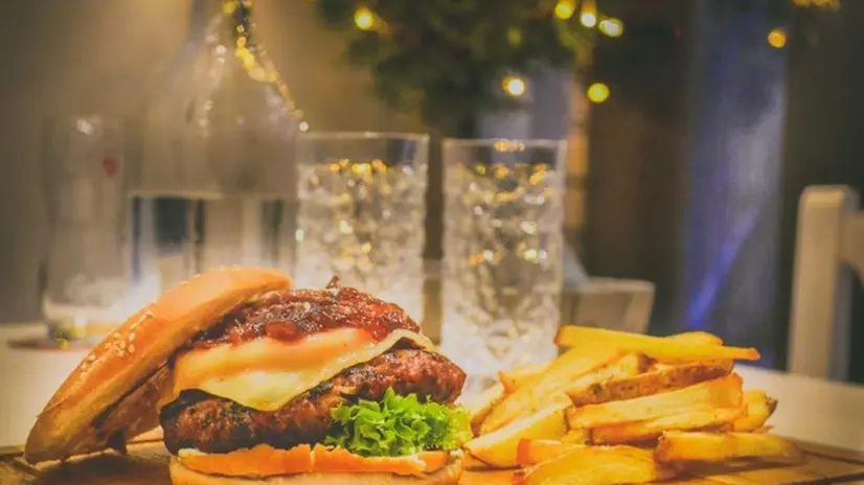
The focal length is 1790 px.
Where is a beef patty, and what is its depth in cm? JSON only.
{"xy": [307, 407], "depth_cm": 64.3}
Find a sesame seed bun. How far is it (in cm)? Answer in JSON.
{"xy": [137, 365], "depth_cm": 65.4}
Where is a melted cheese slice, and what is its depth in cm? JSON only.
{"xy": [278, 366], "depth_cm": 65.0}
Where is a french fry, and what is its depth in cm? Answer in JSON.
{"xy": [650, 345], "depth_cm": 72.3}
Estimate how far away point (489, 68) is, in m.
1.264
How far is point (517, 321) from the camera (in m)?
0.924
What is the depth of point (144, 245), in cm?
97.3
